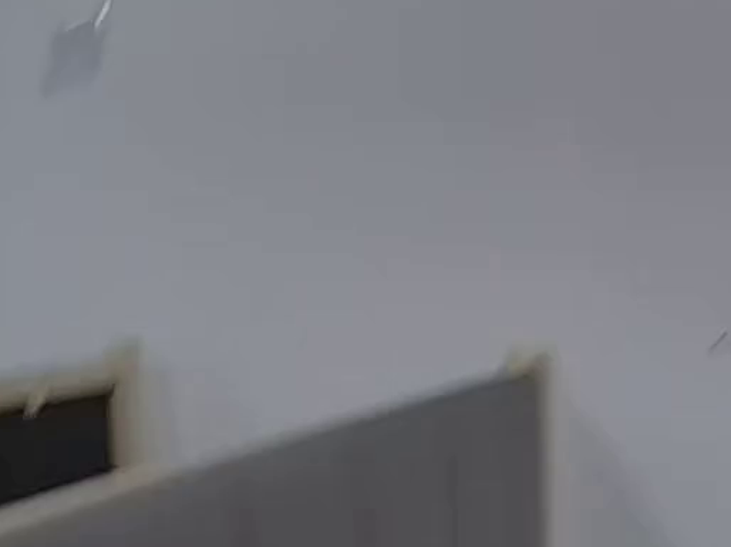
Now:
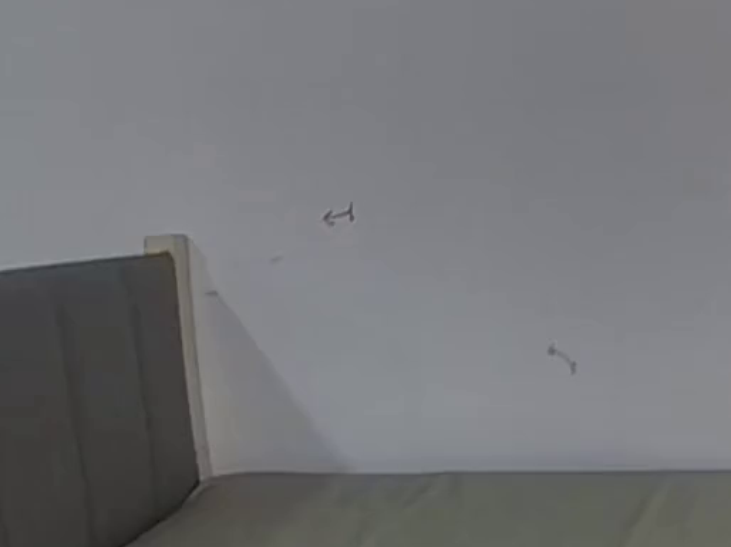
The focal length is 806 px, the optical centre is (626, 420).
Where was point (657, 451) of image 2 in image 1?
out of view
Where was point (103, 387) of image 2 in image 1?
[474, 530]
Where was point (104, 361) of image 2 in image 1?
[476, 501]
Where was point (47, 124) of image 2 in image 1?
[380, 209]
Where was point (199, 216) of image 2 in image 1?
[562, 329]
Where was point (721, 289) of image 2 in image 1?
out of view
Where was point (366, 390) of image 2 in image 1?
out of view
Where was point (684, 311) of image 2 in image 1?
out of view
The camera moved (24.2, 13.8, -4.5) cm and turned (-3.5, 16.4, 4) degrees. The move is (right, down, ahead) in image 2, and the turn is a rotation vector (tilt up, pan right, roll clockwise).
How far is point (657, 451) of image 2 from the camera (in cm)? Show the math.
Same point in image 1: out of view, so can't triangulate
Estimated depth ≈ 123.1 cm
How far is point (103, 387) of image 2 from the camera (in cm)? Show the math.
Same point in image 1: (474, 530)
Lens distortion: too large to triangulate
Estimated depth ≈ 89.1 cm
